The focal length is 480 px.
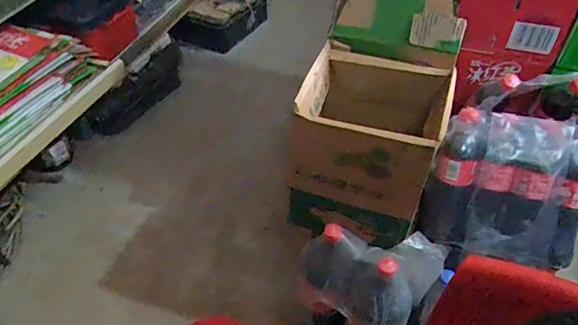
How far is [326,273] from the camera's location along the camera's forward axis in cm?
79.4

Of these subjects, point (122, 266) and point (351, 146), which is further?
point (122, 266)

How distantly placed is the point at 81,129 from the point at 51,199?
22.3cm

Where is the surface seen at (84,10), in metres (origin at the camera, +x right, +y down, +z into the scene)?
(-0.529, -0.395, 1.243)

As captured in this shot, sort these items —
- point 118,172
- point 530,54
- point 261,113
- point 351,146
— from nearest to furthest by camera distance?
point 351,146, point 530,54, point 118,172, point 261,113

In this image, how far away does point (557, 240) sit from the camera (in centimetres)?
81.1

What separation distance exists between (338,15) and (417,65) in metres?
0.172

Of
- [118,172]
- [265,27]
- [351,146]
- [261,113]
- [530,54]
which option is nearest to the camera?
[351,146]

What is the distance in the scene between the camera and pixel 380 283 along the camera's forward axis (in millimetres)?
746

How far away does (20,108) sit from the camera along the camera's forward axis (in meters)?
1.065

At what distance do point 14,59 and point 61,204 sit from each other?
37.4 cm

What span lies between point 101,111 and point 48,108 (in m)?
0.240

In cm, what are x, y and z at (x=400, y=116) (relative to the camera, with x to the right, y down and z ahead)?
(22.0, -9.0, 94.1)

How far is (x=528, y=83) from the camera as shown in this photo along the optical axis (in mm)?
857

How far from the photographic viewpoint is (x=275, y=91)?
1532 millimetres

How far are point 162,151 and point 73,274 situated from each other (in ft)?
1.519

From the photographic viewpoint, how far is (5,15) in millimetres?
1072

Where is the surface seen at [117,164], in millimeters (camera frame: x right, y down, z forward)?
(-494, 7, 1381)

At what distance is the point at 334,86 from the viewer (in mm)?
911

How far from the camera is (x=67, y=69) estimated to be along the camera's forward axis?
3.803 feet

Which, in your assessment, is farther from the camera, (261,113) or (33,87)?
(261,113)

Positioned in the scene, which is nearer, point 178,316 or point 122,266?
point 178,316

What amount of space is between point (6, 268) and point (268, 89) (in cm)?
88.0
